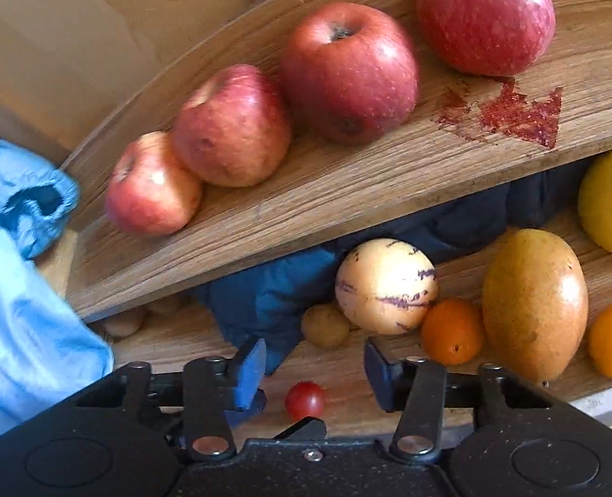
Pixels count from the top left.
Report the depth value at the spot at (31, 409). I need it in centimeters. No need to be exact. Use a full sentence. In this image, the depth of the spot at (31, 409) is roughly 22 cm.
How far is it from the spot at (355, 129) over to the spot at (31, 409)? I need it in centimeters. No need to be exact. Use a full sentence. The distance separating the spot at (355, 129) and the spot at (31, 409) is roughly 35 cm.
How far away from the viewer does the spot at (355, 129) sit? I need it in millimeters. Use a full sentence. In this image, the depth of the spot at (355, 129) is roughly 146 mm.
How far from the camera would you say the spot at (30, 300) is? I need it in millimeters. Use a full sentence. The z-distance from the camera to the spot at (30, 300) is 221 mm.
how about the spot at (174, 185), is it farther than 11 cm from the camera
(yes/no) Yes
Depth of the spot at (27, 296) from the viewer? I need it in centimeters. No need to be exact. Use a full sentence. Along the camera's viewing axis, the spot at (27, 296) is 22 cm out.
